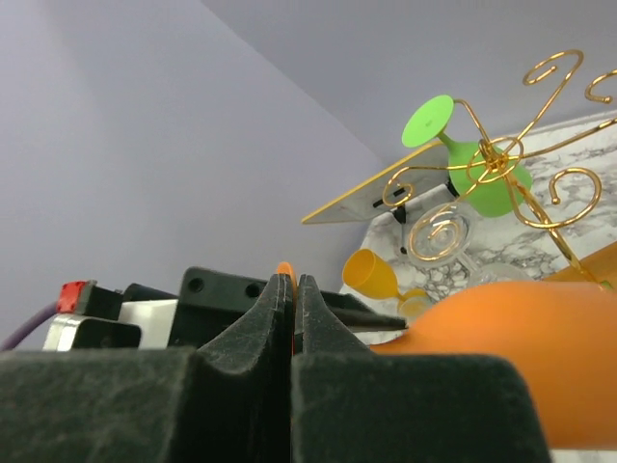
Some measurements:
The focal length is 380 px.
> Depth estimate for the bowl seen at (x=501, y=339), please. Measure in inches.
The bowl seen at (x=501, y=339) sits about 5.8 in away.
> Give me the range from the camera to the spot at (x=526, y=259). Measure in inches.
It's roughly 25.4 in from the lens.
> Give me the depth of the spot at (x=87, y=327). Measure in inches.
The spot at (x=87, y=327) sits about 7.5 in away.
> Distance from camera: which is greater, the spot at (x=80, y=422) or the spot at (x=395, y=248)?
The spot at (x=395, y=248) is further.
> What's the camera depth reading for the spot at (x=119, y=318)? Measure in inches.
About 8.6 in from the camera.
